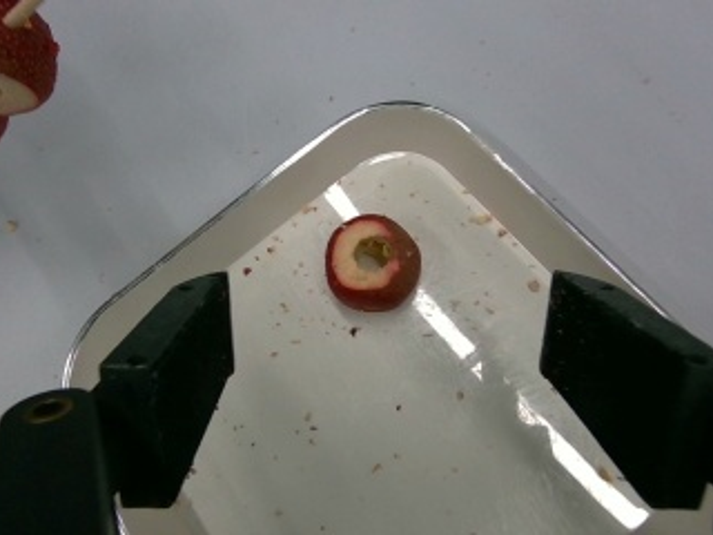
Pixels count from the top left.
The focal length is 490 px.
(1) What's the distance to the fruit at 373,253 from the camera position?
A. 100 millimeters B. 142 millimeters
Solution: B
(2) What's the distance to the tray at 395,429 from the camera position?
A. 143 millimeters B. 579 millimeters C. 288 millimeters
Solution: A
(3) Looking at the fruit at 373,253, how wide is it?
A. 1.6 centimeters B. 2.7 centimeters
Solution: B
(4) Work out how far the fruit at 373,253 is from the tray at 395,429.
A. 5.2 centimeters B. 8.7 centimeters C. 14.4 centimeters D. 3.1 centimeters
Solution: A
